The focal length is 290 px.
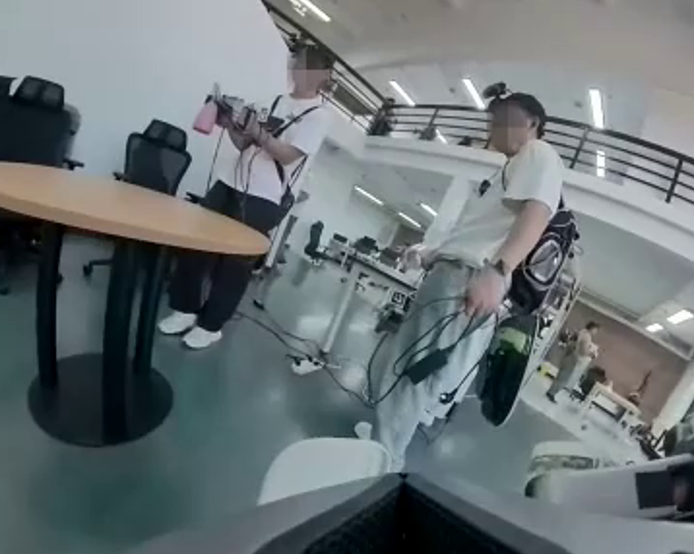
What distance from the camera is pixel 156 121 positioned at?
1.906 metres

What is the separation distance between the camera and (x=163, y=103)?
2.273m

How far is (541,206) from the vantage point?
73.3 cm

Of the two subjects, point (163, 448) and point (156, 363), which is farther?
point (156, 363)

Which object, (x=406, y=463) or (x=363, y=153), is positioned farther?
(x=363, y=153)

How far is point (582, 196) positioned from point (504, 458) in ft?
9.650

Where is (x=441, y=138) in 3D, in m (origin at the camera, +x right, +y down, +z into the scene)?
(1.499, -2.389, 4.702)

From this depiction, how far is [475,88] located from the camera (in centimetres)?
571.8

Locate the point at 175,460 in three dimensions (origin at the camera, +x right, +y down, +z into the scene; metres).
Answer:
(-0.581, 0.558, 0.784)

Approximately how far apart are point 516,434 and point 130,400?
247.1 cm

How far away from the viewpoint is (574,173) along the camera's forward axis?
2686 mm

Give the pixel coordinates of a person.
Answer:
[483,260]

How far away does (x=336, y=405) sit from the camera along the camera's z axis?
1443mm

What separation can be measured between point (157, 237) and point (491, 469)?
1807 mm

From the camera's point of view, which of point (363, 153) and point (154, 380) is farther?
point (363, 153)

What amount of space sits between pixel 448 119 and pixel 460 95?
2575 millimetres

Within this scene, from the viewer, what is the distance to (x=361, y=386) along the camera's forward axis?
5.760ft

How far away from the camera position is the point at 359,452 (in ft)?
1.108
